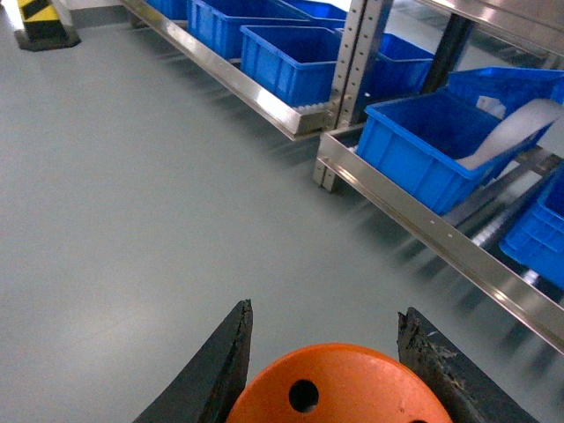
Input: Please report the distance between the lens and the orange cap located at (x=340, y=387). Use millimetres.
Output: It's about 69 mm away.
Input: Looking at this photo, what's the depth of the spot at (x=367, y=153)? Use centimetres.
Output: I'd estimate 109.1 cm.
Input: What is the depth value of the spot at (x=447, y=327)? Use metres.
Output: Its depth is about 1.159 m.
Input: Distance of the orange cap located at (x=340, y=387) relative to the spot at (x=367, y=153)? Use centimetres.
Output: Somewhere around 107.6 cm.
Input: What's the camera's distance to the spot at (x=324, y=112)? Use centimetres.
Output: Looks like 129.5 cm.
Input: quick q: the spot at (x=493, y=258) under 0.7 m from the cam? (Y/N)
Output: N.
